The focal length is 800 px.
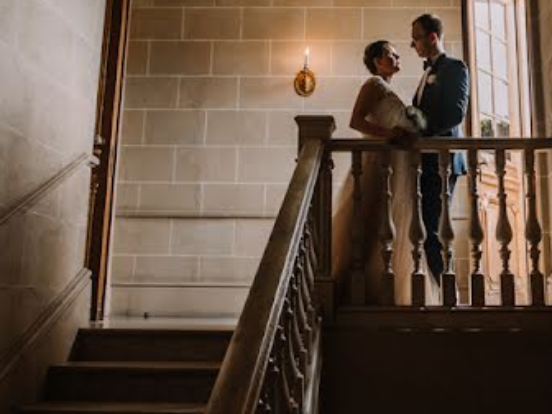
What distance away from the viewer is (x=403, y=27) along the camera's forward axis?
253 inches

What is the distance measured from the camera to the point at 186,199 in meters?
6.58

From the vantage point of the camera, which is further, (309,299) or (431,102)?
(431,102)

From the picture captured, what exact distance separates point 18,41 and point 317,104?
3.38m

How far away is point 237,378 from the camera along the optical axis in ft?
6.52

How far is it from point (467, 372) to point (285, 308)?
128 centimetres

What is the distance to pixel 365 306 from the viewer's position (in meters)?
3.65

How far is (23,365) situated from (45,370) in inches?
8.6

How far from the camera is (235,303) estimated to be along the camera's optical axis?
6.37 m

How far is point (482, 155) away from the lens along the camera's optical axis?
18.0 ft

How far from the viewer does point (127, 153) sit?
673cm

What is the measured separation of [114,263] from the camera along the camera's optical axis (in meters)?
6.56

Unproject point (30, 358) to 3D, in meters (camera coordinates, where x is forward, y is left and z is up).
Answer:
(3.62, 0.95, -0.59)

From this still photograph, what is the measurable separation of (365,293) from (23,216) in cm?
145

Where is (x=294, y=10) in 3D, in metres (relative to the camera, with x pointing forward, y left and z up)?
(6.63, -0.16, 1.63)

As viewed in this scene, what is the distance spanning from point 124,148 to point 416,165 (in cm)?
343

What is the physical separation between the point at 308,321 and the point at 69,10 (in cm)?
181

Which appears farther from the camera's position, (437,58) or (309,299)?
(437,58)

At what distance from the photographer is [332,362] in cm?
363

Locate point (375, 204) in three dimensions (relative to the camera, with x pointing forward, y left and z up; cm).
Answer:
(386, -48, 1)
